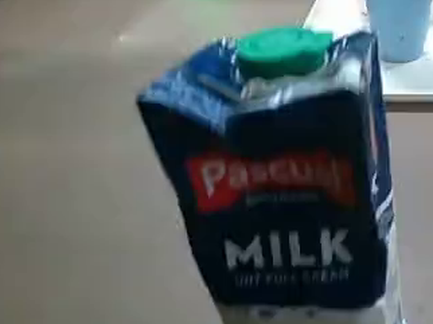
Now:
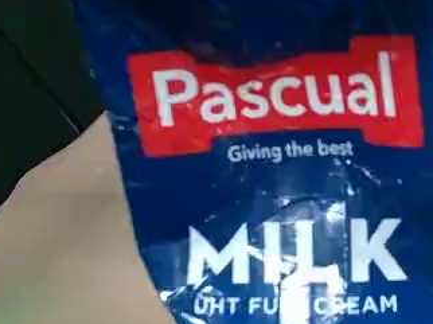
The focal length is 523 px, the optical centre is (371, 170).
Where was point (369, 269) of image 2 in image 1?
moved
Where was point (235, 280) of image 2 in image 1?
moved
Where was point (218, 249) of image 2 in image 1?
moved
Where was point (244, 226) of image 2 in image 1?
moved
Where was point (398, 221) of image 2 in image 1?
moved
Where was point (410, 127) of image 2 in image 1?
moved
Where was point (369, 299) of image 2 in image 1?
moved
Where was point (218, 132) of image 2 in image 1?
moved
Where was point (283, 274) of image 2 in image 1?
moved
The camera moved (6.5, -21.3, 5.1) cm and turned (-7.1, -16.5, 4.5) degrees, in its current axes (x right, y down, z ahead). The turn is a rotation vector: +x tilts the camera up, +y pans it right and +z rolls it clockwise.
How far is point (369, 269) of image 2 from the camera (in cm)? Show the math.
Match in image 1: it moved, so can't triangulate
Depth by eye: about 10.2 cm
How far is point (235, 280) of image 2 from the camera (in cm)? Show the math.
Match in image 1: it moved, so can't triangulate
Depth by eye: about 10.3 cm
